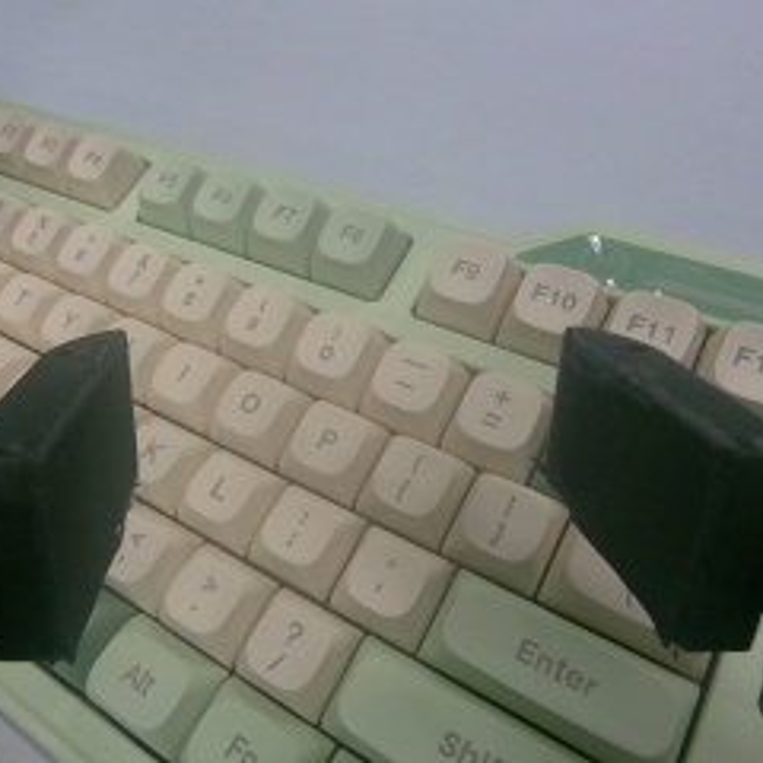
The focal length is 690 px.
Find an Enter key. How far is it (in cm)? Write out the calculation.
Location: (557, 666)
Opposite edges: (537, 722), (583, 631)
Size in the image = sqrt((583 - 537)^2 + (722 - 631)^2) = 102 px
True size ≈ 1.6 cm
Distance from the camera = focal length * true size / size in the image = 690 * 1.6 / 102 = 10.8 cm
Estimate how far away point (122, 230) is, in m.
0.191
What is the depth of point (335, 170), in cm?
22.9
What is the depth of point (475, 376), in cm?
14.5
